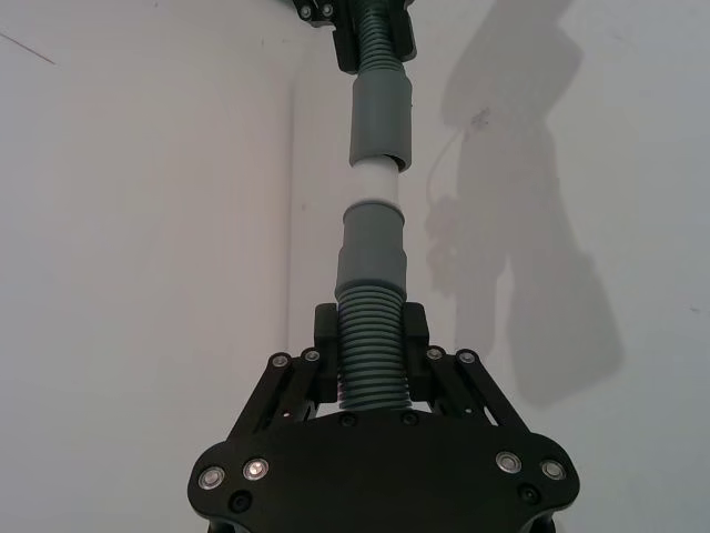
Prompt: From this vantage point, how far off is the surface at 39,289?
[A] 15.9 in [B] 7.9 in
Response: A

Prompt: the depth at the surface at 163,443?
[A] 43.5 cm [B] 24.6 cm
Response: A

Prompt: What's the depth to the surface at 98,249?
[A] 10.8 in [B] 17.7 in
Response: B

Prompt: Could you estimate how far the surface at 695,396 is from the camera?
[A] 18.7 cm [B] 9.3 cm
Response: A

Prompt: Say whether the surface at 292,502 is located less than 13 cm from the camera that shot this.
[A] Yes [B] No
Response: A

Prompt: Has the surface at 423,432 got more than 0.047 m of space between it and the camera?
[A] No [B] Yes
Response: B

